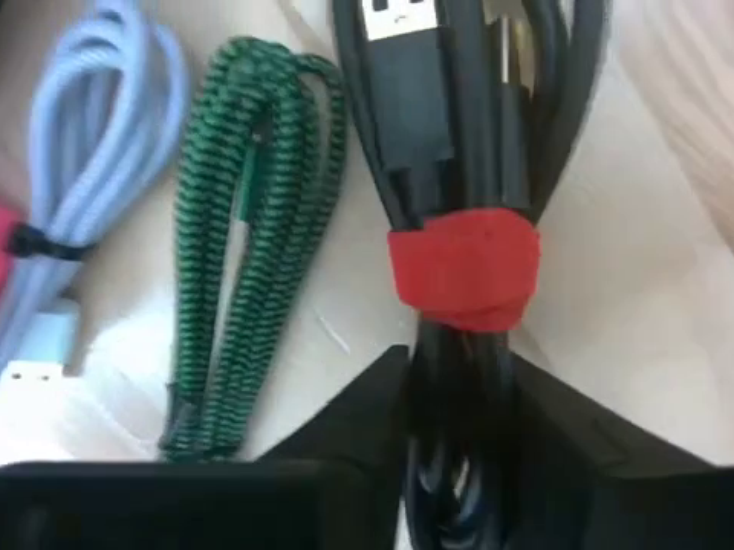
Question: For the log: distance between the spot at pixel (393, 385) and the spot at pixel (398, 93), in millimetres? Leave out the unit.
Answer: 48

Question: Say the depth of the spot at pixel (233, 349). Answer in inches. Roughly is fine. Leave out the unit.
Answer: 5

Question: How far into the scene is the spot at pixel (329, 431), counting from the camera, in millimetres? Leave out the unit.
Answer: 67

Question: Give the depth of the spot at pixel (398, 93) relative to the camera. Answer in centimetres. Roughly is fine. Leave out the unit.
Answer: 8

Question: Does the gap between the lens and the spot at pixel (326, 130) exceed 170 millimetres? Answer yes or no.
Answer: No.

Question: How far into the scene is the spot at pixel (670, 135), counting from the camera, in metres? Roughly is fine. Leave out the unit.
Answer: 0.09

